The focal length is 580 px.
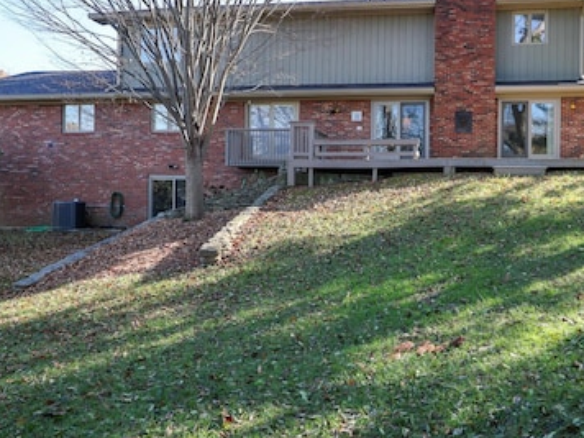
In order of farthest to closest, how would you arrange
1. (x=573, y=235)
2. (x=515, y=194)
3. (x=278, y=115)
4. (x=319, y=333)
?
1. (x=278, y=115)
2. (x=515, y=194)
3. (x=573, y=235)
4. (x=319, y=333)

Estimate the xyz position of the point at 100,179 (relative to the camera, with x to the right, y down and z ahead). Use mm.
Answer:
(-5604, -1197, 17688)

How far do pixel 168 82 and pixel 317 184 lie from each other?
4549mm

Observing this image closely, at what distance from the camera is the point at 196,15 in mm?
10783

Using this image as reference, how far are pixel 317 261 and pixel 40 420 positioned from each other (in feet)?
13.6

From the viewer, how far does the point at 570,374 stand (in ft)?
12.5

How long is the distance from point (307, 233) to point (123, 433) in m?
5.58

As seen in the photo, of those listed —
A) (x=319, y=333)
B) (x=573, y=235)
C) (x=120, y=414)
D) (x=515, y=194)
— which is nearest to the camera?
(x=120, y=414)

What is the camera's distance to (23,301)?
8.35 metres

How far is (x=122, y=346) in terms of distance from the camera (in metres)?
5.80

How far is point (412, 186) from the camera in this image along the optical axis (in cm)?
1187

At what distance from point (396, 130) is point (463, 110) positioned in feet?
6.15

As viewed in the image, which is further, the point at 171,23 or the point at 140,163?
the point at 140,163

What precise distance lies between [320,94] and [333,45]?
175cm

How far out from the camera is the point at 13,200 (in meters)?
18.4

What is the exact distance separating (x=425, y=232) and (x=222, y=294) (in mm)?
3187

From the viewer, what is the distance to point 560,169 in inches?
493

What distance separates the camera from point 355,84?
15.7 m

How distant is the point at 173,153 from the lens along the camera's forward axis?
1710 centimetres

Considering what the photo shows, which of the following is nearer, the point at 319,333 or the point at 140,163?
the point at 319,333

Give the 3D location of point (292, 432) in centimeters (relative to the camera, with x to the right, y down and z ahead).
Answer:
(2, 132, 367)

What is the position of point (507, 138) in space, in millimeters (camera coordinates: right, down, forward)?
(5719, -2130, 14737)

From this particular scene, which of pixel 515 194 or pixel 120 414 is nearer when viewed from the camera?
pixel 120 414
